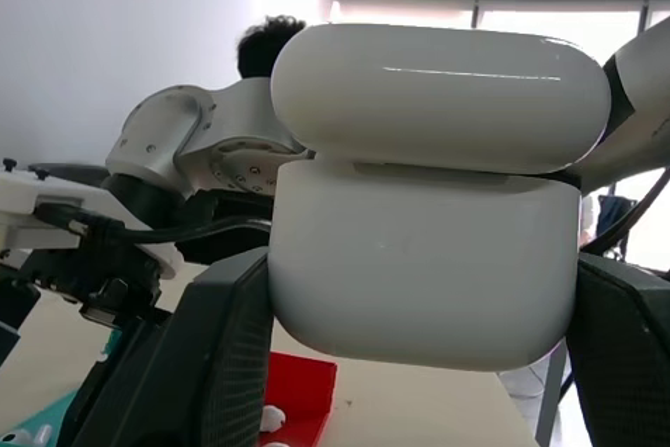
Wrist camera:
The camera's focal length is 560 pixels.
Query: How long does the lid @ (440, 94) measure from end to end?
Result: 2.0 in
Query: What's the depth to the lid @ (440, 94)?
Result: 3.1 in
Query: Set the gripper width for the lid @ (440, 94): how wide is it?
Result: 0.8 in
